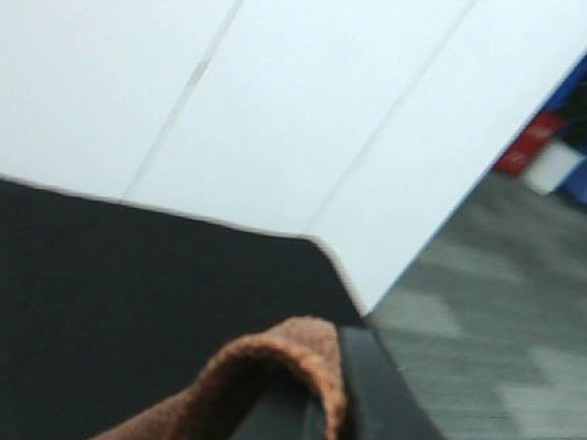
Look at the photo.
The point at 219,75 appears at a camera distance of 1.15 metres.
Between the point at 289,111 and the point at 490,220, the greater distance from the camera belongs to the point at 490,220.
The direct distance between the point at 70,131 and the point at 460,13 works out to 0.70 metres.
